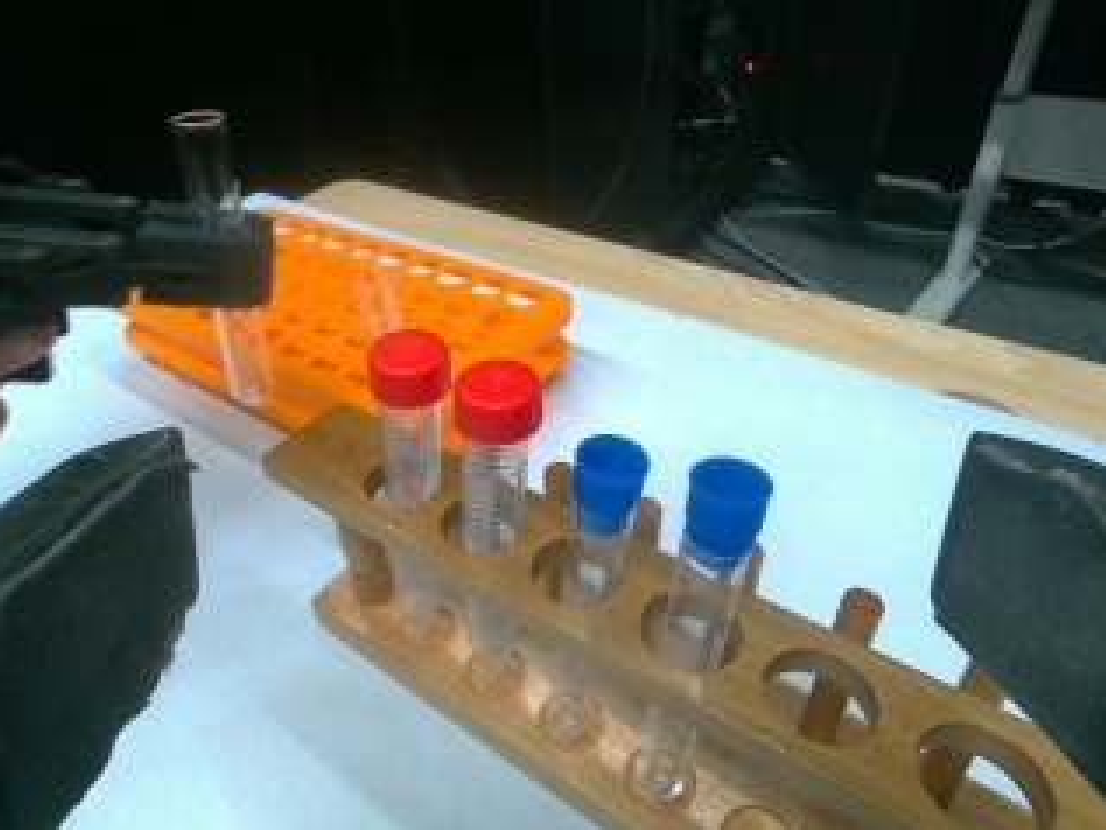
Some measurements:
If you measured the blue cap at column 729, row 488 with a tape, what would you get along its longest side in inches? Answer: Roughly 0.9 inches
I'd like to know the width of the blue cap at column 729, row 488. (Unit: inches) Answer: Roughly 0.6 inches
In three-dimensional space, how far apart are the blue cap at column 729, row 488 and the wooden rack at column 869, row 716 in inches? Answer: Roughly 2.2 inches
